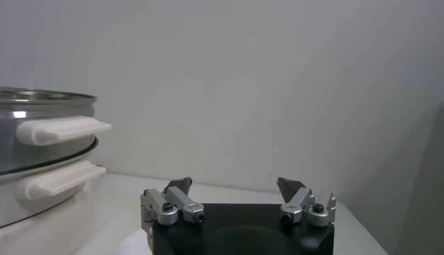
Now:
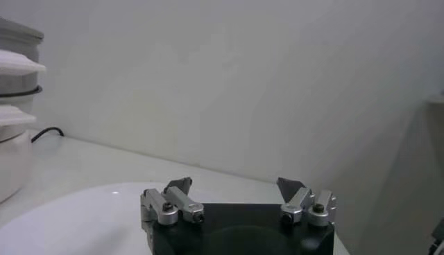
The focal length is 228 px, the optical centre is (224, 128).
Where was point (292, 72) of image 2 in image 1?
[311, 90]
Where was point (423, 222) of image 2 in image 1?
out of view
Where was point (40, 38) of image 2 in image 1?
[94, 97]
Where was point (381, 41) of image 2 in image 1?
[393, 51]
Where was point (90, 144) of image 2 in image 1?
[129, 177]
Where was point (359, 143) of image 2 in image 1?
[384, 148]
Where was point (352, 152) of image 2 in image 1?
[378, 158]
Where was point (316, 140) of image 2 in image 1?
[341, 150]
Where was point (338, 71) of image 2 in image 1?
[355, 83]
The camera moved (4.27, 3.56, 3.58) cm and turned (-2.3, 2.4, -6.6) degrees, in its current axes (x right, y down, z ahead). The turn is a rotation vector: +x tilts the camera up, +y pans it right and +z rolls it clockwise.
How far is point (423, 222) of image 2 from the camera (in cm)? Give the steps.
Match in image 1: out of view, so can't triangulate
Depth by eye ≈ 55.9 cm
